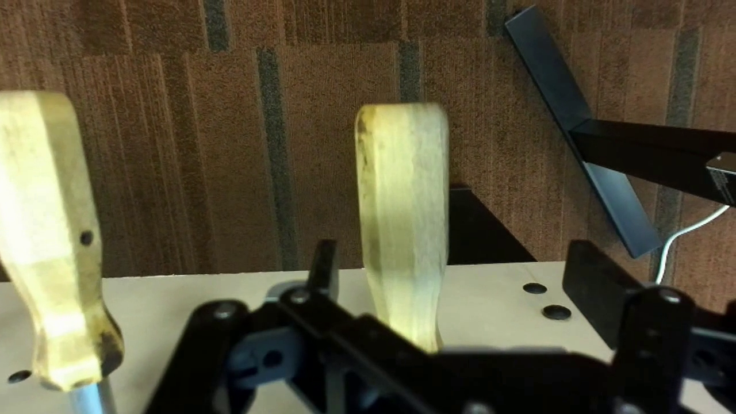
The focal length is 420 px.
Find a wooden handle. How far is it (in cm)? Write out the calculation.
Position in the image: (405, 219)
Endpoints: (360, 227), (448, 227)
Size in the image = 448 - 360 = 88 px
Actual size ~ 3.5 cm
Distance from the camera = focal length * actual size / size in the image = 420 * 3.5 / 88 = 16.7 cm
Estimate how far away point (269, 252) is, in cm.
107.6
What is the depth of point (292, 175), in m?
1.023
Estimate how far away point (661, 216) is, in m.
1.019
